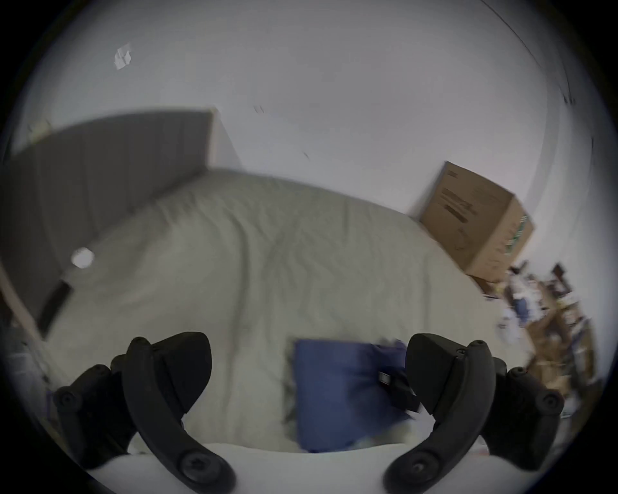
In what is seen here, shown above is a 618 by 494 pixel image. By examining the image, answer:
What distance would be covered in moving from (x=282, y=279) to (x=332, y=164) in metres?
0.855

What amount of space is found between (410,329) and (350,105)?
106.3cm

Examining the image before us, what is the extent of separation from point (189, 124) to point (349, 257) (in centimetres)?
88.1

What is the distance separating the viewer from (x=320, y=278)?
0.421m

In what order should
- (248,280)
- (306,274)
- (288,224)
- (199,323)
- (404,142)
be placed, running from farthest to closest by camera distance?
(404,142)
(288,224)
(306,274)
(248,280)
(199,323)

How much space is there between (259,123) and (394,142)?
2.598 feet

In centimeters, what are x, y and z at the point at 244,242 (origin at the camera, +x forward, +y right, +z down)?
(44.5, -16.3, -1.5)

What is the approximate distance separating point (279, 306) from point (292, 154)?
908 mm

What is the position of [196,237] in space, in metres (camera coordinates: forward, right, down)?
(0.404, -0.282, -0.025)

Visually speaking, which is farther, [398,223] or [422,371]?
[398,223]

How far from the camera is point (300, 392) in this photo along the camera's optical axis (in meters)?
0.200

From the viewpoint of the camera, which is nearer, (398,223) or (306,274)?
(306,274)

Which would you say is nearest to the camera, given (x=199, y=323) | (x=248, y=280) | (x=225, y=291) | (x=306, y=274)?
(x=199, y=323)

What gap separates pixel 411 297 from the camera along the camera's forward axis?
45.3 cm

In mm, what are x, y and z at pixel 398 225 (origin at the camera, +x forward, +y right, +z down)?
(897, 475, -118)

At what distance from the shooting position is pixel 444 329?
0.382 metres

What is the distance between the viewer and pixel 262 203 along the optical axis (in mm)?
653

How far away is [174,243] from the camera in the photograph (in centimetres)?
36.4

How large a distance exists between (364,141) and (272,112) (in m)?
0.547

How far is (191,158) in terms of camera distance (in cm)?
71.9

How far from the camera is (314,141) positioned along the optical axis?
0.922 metres

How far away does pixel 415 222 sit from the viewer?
1104 millimetres

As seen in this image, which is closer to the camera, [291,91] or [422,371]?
[422,371]
